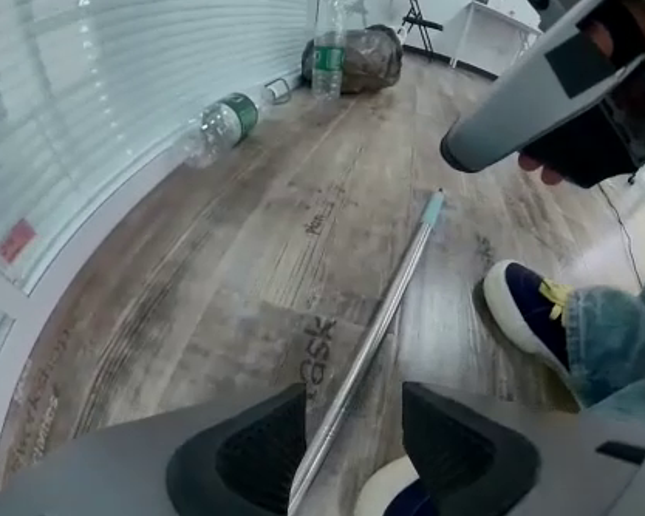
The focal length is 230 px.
handle (x, y): (379, 315)
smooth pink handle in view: NO
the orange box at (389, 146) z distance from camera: orange box not found
